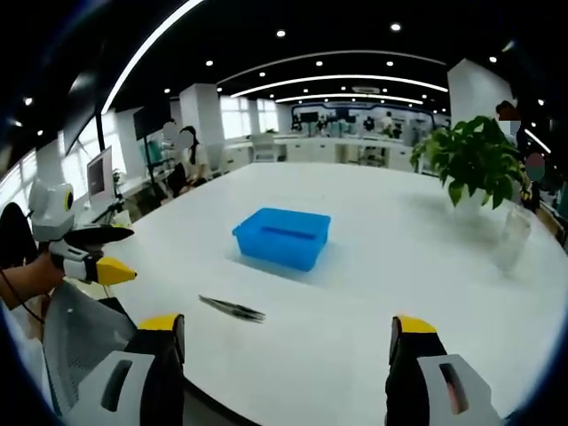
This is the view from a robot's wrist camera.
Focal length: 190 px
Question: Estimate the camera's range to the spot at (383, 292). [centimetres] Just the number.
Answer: 25.6

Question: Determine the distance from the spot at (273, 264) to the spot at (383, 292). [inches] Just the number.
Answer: 7.9

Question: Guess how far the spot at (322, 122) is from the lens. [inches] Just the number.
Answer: 191.6

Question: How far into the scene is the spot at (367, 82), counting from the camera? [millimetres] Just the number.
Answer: 3591

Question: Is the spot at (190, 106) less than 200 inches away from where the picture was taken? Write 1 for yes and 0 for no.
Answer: 1

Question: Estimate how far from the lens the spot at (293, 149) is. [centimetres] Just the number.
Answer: 272.3

